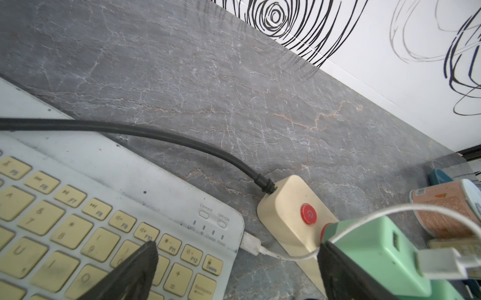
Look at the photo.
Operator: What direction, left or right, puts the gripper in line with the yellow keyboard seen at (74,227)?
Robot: left
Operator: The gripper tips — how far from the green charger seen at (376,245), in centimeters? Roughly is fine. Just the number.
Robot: 8
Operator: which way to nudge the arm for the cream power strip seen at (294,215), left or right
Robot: right
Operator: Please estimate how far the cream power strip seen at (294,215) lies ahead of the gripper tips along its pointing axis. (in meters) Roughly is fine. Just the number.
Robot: 0.04
